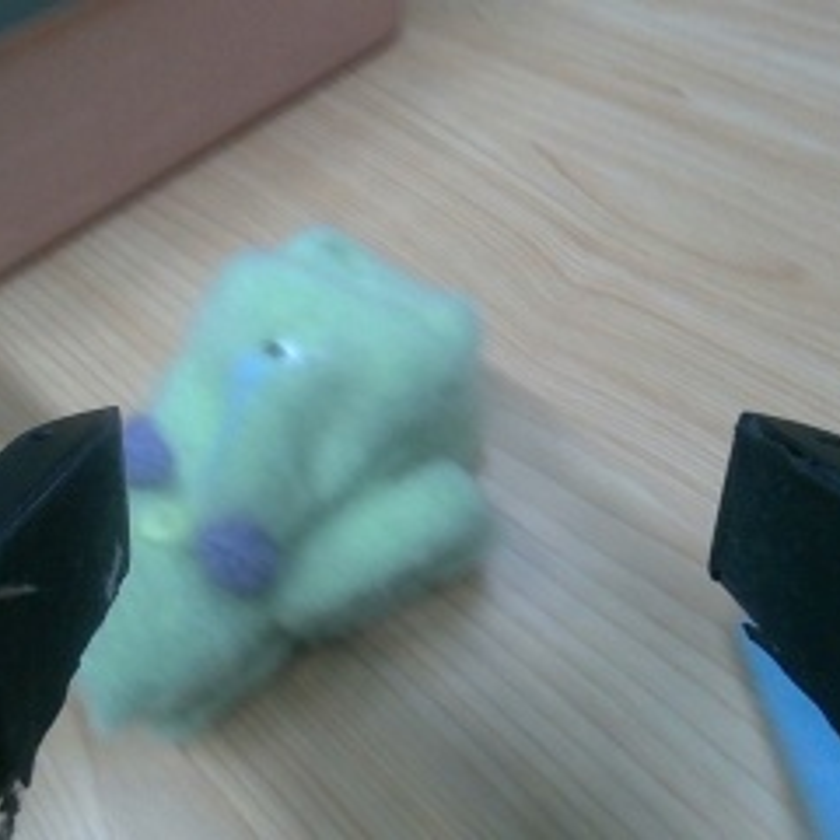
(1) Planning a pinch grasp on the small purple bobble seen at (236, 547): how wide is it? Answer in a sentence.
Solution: It measures about 0.7 inches.
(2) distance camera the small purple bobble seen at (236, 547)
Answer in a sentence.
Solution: That's 5.9 inches.
